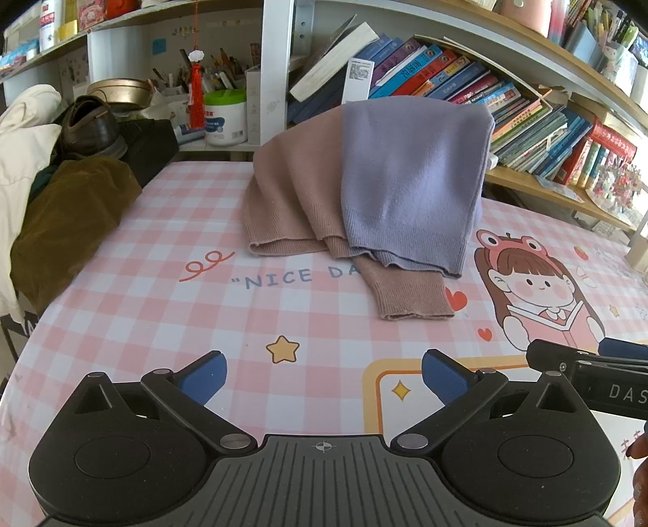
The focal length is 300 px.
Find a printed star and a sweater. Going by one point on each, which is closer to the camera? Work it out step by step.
Printed star: pixel (283, 349), depth ≈ 23.0 cm
Sweater: pixel (409, 183), depth ≈ 29.7 cm
Depths: 23.0 < 29.7
Answer: printed star
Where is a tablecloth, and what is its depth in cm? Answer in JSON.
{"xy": [162, 324], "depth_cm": 23.1}
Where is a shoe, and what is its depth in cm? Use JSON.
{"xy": [91, 130], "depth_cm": 28.9}
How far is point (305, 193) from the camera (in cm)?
32.2
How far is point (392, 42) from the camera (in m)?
0.38
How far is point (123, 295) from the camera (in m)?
0.24
